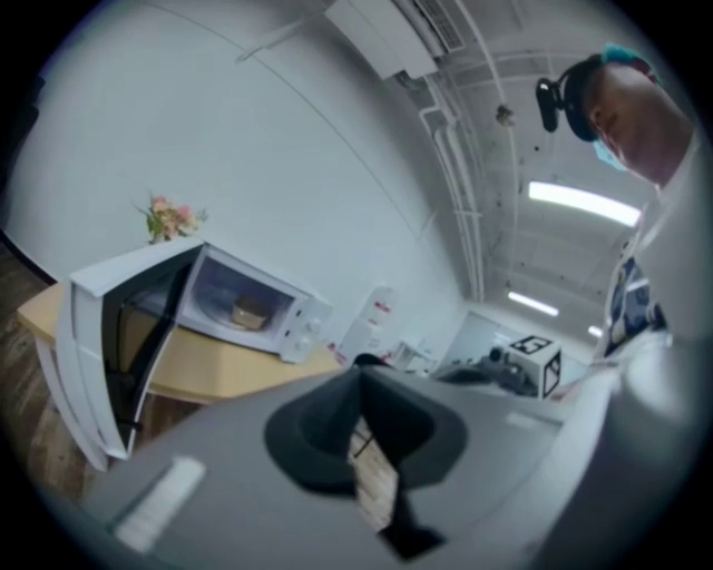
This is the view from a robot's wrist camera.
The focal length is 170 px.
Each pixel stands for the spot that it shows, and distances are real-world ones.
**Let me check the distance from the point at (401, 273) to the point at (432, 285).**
0.98 metres

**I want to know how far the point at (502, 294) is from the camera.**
3.67 metres

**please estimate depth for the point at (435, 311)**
3.19 metres

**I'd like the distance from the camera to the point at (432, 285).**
2.78 metres

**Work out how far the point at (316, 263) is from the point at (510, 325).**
4.77 metres

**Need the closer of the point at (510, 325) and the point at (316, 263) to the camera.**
the point at (316, 263)

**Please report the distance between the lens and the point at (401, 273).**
2.15 metres

